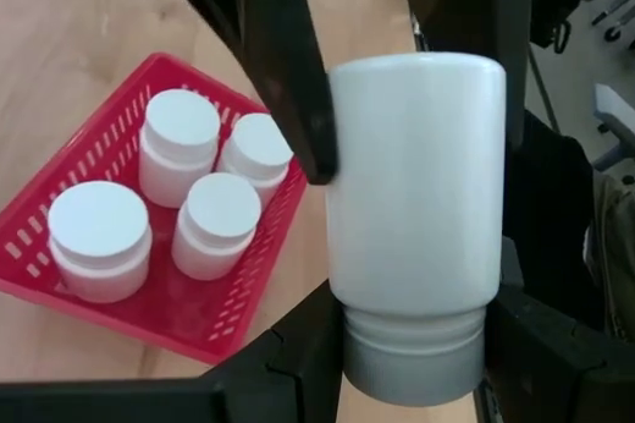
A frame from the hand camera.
### Measure longest side of the white pill bottle located at [415, 191]. Use cm. No need to be exact. Return JSON.
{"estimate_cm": 7}

### What's the actual width across the white pill bottle located at [415, 191]? Use cm. No need to be exact. Return JSON.
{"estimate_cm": 4}

### Work out whether the white pill bottle located at [415, 191] or the basket is the more distant one. Return JSON.
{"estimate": "basket"}

